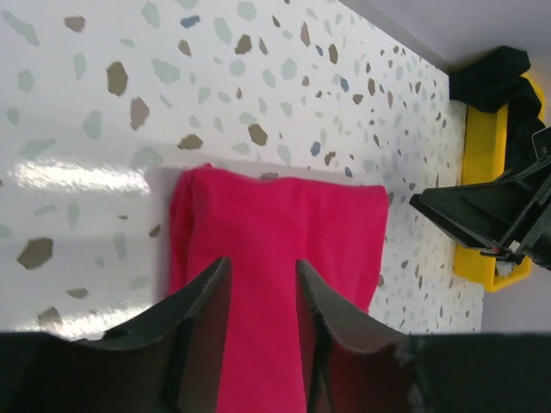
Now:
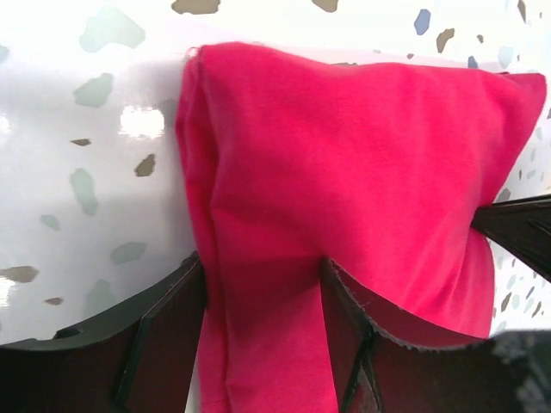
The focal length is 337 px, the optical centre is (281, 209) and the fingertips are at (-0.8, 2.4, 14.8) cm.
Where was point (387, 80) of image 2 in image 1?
[287, 187]
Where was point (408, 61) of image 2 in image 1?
[305, 172]
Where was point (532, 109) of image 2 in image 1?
[379, 205]
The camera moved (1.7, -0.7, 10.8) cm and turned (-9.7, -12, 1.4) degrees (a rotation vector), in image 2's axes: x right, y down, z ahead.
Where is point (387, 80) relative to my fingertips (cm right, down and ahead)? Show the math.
Same point in image 1: (287, 187)
Lens distortion: small
Corrected for the turn = (287, 187) rotated by (9.7, 12, -1.4) degrees = (359, 126)
Disparity in y = 126 - 80 = 46 px
Pixels from centre = 126 - 209 = -83 px
Depth = (focal length · move down - pixels from centre · move ahead) / disparity = (337 · (-0.7) - (-83) · 10.8) / 46 = (-235.9 - (-896.4)) / 46 = 660.5 / 46 = 14.4 cm
Right of the camera = (x - centre x) · depth / focal length = (387 - 281) · 14.4 / 337 = 4.5 cm
Down from the camera = (y - centre y) · depth / focal length = (80 - 209) · 14.4 / 337 = -5.5 cm
Offset = (right, down, depth) - fingertips = (4.5, -5.5, 14.4) - (-0.8, 2.4, 14.8) = (5.3, -7.9, -0.4) cm
Between the fingers? no
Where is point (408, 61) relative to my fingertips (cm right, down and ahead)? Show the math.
Same point in image 1: (305, 172)
Lens distortion: small
Corrected for the turn = (305, 172) rotated by (9.7, 12, -1.4) degrees = (379, 108)
Disparity in y = 108 - 61 = 47 px
Pixels from centre = 108 - 209 = -101 px
Depth = (focal length · move down - pixels from centre · move ahead) / disparity = (337 · (-0.7) - (-101) · 10.8) / 47 = (-235.9 - (-1090.8)) / 47 = 854.9 / 47 = 18.2 cm
Right of the camera ≈ 7.0 cm
Down from the camera ≈ -8.1 cm
Offset = (right, down, depth) - fingertips = (7.0, -8.1, 18.2) - (-0.8, 2.4, 14.8) = (7.8, -10.5, 3.4) cm
Between the fingers? no
